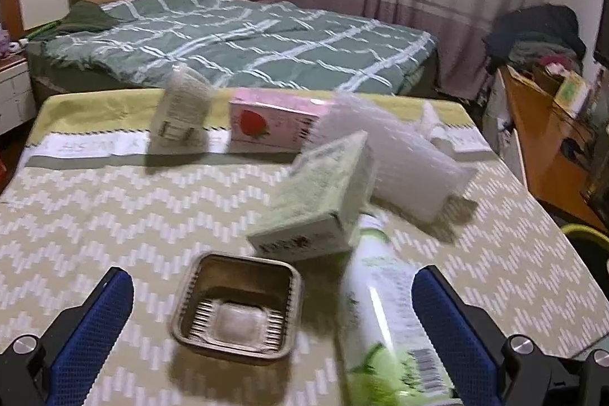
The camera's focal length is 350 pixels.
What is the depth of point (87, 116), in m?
0.399
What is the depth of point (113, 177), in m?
0.316
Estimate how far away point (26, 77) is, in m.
1.501
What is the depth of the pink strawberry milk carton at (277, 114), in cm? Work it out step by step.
Actual size ≈ 6.1 cm
Endpoints: (272, 145), (281, 91)
Size in the image = √((281 − 272)² + (145 − 91)²) = 55 px
Distance = focal length × actual size / size in the image = 350 × 6.1 / 55 = 38.8 cm
